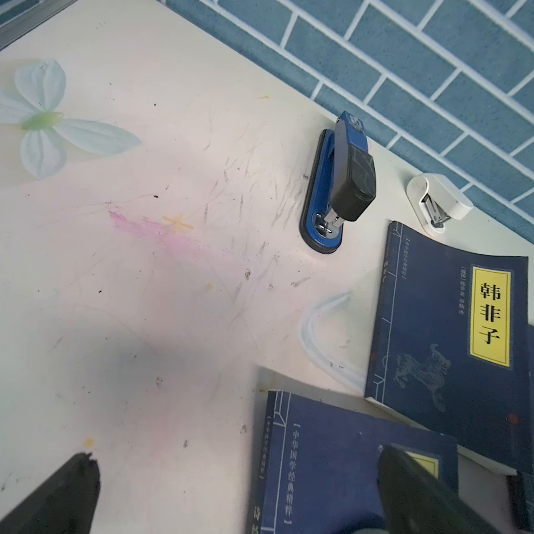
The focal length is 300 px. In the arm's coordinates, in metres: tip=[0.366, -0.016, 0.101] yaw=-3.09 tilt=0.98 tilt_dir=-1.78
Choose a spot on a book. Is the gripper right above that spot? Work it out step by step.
Book: at (329, 462)
Spot straight below the gripper: (180, 451)
Error right in the picture ≈ 0.084 m
Error up in the picture ≈ -0.005 m
Picture right, in the arm's axes = (cos(yaw), sin(yaw)) = (cos(-3.09), sin(-3.09)) = (-0.999, -0.052)
Picture up, in the arm's axes = (-sin(yaw), cos(yaw)) = (0.052, -0.999)
Move = error right × picture right + error up × picture up = 0.084 × (-0.999, -0.052) + (-0.005) × (0.052, -0.999) = (-0.084, 0.001) m
New position = tip + move = (0.366, -0.016) + (-0.084, 0.001) = (0.282, -0.015) m
Distance to move = √((-0.084)² + 0.001²) = 0.084 m
Lined up (within 0.02 m)? 0.084 ≥ 0.02, so no
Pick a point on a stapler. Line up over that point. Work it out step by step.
Stapler: at (342, 180)
Spot straight below the gripper: (180, 451)
Error right in the picture ≈ 0.101 m
Error up in the picture ≈ 0.177 m
Picture right, in the arm's axes = (cos(yaw), sin(yaw)) = (cos(-3.09), sin(-3.09)) = (-0.999, -0.052)
Picture up, in the arm's axes = (-sin(yaw), cos(yaw)) = (0.052, -0.999)
Move = error right × picture right + error up × picture up = 0.101 × (-0.999, -0.052) + 0.177 × (0.052, -0.999) = (-0.092, -0.182) m
New position = tip + move = (0.366, -0.016) + (-0.092, -0.182) = (0.274, -0.198) m
Distance to move = √((-0.092)² + (-0.182)²) = 0.204 m
Lined up to begin with (within 0.02 m)? 0.204 ≥ 0.02, so no
